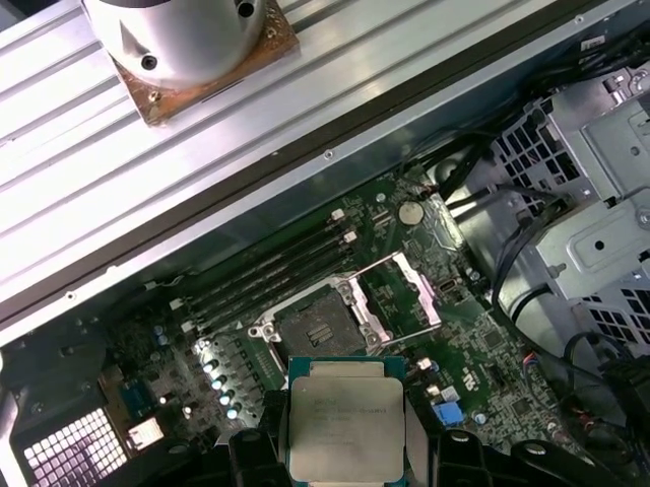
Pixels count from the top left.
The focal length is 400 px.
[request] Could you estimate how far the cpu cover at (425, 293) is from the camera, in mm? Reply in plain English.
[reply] The depth of the cpu cover at (425, 293) is 281 mm.
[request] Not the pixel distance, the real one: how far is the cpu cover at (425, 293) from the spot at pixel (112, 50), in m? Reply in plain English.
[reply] distance from the cpu cover at (425, 293) to the spot at pixel (112, 50) is roughly 0.319 m
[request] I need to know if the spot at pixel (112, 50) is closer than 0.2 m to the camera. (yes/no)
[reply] no
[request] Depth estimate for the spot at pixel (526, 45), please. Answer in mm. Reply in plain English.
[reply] The spot at pixel (526, 45) appears at a camera distance of 189 mm.
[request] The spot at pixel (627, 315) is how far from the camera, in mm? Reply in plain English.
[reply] From the viewpoint of this photo, the spot at pixel (627, 315) is 290 mm away.
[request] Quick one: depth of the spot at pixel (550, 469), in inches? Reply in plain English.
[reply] From the lens, the spot at pixel (550, 469) is about 3.8 in away.
